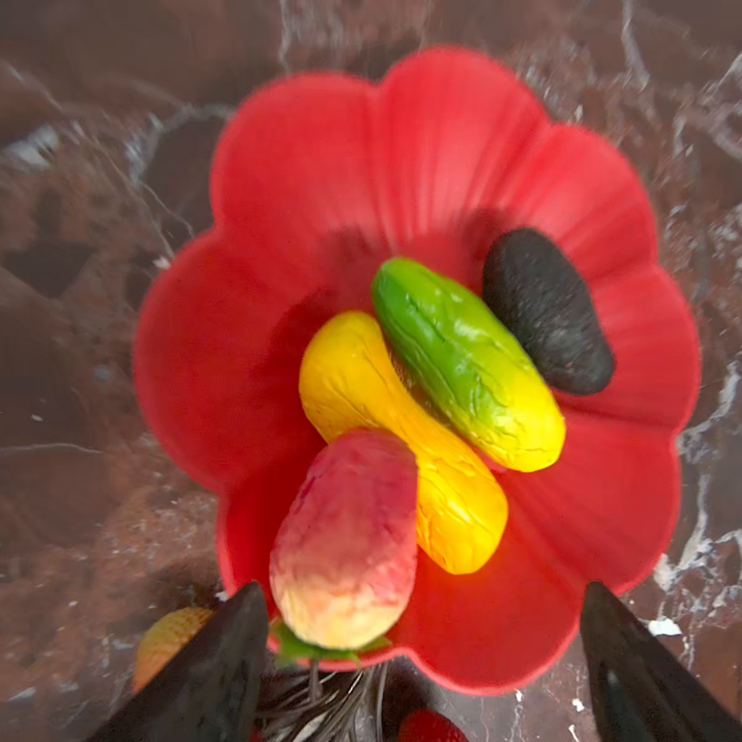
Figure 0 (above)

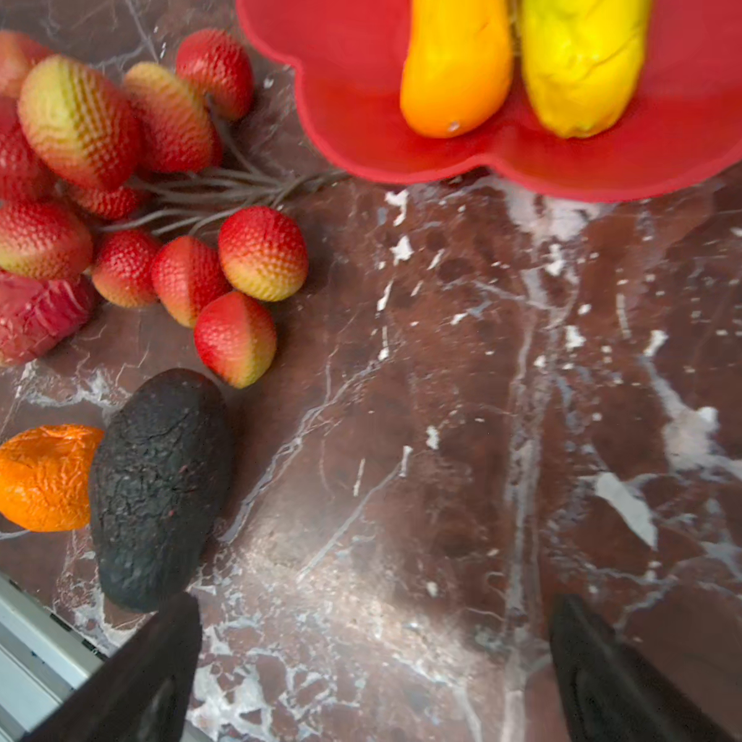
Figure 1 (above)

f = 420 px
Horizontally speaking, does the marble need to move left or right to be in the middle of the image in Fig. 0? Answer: right
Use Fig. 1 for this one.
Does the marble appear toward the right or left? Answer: right
